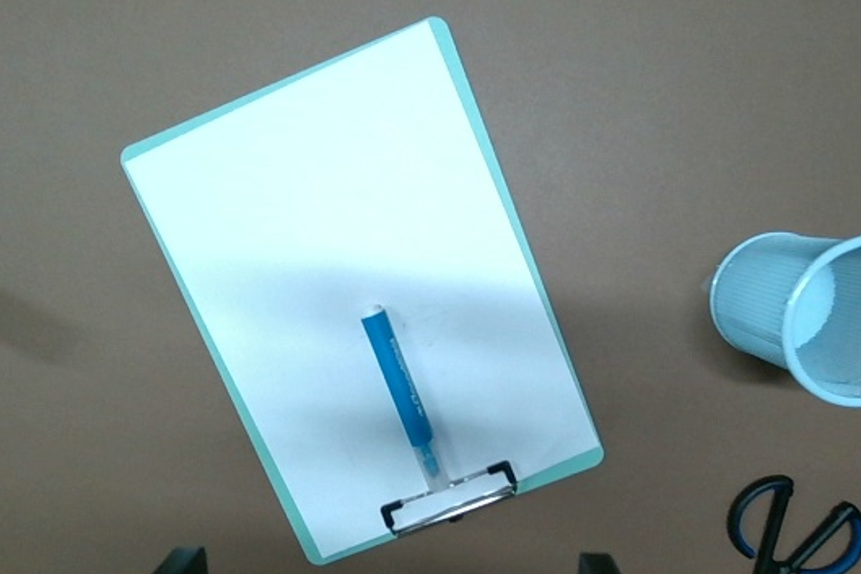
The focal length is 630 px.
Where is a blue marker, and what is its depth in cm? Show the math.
Location: (376, 321)
Opposite edges: (371, 311), (441, 487)
Apparent size = sqrt((441 - 371)^2 + (487 - 311)^2) = 189 px
Actual size: about 13.1 cm
Distance from the camera = focal length * actual size / apparent size = 630 * 13.1 / 189 = 43.7 cm
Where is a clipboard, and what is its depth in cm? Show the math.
Location: (340, 191)
Opposite edges: (280, 81), (445, 519)
Apparent size = sqrt((445 - 280)^2 + (519 - 81)^2) = 468 px
Actual size: about 30.7 cm
Distance from the camera = focal length * actual size / apparent size = 630 * 30.7 / 468 = 41.3 cm
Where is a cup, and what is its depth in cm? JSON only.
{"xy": [853, 316], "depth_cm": 38.5}
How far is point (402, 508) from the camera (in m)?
0.438
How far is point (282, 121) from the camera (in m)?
0.394
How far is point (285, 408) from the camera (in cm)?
42.8
